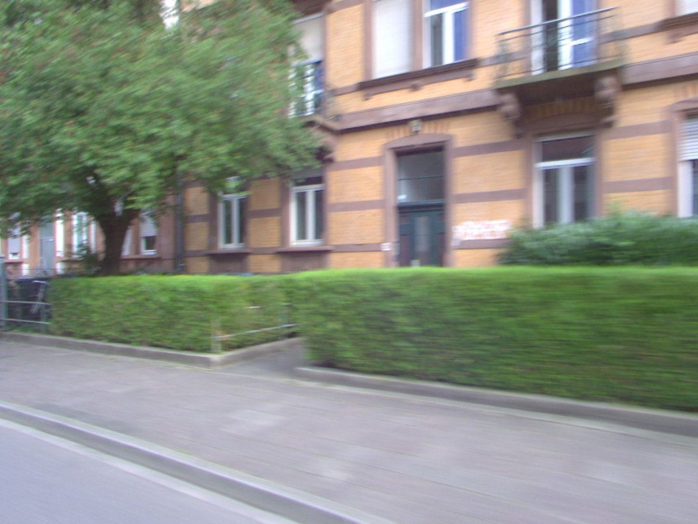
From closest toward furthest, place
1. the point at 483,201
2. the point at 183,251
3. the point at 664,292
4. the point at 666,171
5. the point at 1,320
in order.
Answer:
the point at 664,292 → the point at 666,171 → the point at 483,201 → the point at 1,320 → the point at 183,251

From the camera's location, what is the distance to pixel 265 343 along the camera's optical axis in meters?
8.85

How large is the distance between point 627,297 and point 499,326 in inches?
44.8

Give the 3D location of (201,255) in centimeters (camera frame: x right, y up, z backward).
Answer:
(-417, 19, -1473)

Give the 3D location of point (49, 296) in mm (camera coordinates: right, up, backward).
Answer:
(-5483, -611, -9714)

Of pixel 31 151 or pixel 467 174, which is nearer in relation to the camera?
pixel 31 151

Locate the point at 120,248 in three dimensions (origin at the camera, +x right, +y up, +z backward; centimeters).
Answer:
(-474, 27, -1094)

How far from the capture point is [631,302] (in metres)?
4.10

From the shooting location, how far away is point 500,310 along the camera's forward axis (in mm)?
4717

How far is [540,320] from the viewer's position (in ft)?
14.8

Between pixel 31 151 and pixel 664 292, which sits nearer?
pixel 664 292

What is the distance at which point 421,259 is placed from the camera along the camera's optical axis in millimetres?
13188

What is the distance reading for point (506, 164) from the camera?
1016cm

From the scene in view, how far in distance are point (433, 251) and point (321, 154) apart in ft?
12.0

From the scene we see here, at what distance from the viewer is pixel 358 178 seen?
12.0 metres

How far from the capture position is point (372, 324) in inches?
220

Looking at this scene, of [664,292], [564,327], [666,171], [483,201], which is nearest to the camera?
[664,292]

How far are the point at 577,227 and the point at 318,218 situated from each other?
6.70m

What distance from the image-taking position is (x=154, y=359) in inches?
309

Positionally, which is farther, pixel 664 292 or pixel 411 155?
pixel 411 155

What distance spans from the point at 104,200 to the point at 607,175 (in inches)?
383

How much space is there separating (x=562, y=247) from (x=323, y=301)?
184 inches

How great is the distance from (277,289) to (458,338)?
405cm
